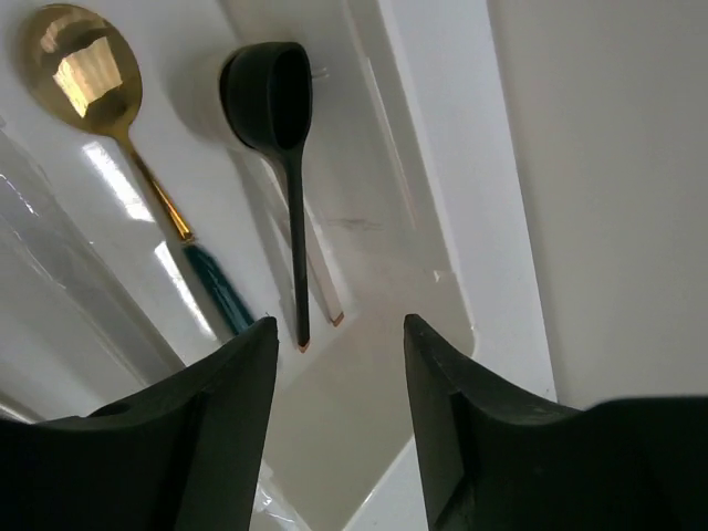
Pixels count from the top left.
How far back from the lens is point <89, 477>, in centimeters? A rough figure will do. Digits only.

5

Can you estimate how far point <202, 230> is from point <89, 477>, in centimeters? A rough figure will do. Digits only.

18

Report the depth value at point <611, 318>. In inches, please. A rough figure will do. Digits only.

20

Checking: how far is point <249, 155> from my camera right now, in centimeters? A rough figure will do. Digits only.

23

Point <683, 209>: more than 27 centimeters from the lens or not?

yes

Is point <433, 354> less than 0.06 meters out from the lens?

no

